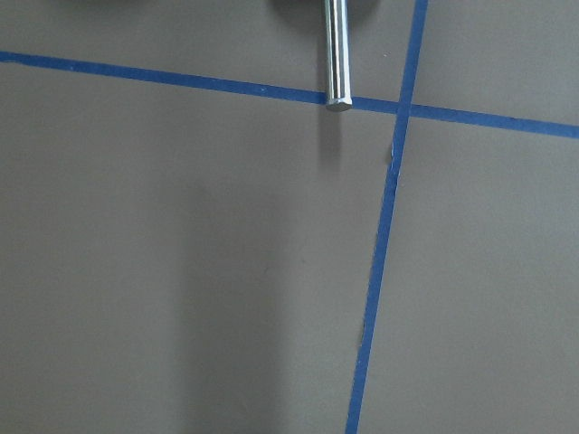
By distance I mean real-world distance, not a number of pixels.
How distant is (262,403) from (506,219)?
0.261 m

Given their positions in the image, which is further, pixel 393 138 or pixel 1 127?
pixel 1 127

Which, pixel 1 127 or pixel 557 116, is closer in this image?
pixel 557 116

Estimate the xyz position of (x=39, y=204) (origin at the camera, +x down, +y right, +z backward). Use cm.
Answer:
(-1.0, -22.6, -37.5)

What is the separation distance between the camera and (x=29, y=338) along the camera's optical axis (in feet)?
1.252

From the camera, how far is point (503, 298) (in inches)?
13.81

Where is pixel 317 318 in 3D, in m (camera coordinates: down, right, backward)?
(0.089, 0.024, -0.361)

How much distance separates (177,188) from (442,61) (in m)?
0.248

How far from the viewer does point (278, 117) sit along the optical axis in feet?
1.169

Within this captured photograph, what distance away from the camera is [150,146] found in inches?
14.37

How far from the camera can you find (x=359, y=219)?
356 millimetres

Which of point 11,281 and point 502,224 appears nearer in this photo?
point 502,224

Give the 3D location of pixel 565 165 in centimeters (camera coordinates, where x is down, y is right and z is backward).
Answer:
(-4.2, 22.6, -34.3)

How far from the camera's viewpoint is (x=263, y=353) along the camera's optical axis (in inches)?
14.40

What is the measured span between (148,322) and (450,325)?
262 mm

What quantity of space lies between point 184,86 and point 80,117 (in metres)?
0.097

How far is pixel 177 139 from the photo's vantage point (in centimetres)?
36.3

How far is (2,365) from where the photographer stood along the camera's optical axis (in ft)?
1.262

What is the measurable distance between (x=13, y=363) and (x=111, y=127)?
9.30 inches

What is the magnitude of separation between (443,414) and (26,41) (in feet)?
1.603

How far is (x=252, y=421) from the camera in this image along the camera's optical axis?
0.369 m
